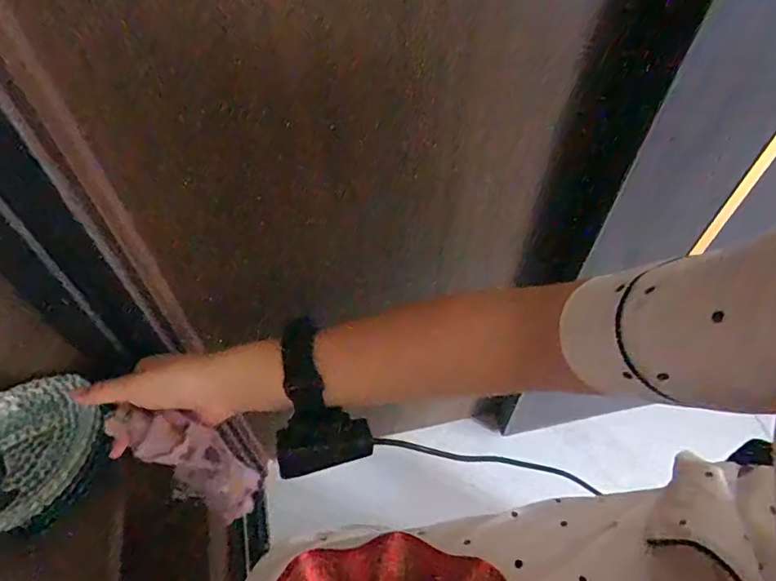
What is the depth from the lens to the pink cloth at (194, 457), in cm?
42.9
